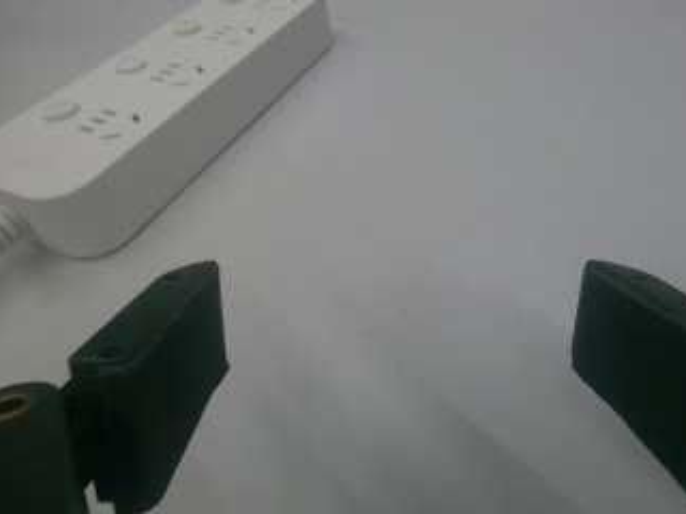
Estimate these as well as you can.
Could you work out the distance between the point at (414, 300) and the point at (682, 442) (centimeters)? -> That's roughly 9.2 centimeters.
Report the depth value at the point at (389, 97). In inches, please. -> Roughly 9.6 inches.
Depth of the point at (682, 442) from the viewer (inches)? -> Maybe 2.8 inches.
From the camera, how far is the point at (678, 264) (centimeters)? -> I'd estimate 15.8 centimeters.
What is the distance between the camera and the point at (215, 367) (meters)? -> 0.089 meters or so.
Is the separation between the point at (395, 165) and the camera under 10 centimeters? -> No
